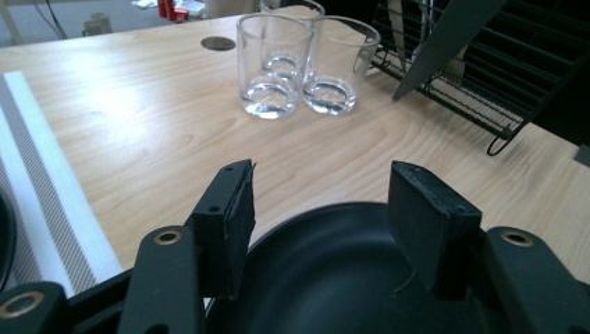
**For this image, determine the depth of the point at (344, 252). Use millimeters. No need to be exact.**
195 mm from the camera.

**From the camera's point of view, which is nearer: the point at (208, 130) or the point at (159, 68)?**
It's the point at (208, 130).

**Tell me the distance from the viewpoint to the point at (100, 184). Use millimeters. No need to be exact.**
It's about 231 mm away.

**Tell me the distance between the point at (344, 252) and the point at (134, 166). Use millimeters. No need to be exact.**
Somewhere around 182 mm.

**Next: the point at (476, 114) or the point at (546, 199), which is closer to the camera?**
The point at (546, 199) is closer to the camera.

**Taking depth into account, what's the distance between the point at (100, 184) and the point at (159, 68)? Use millimeters. No need to be exact.**
My estimate is 187 mm.

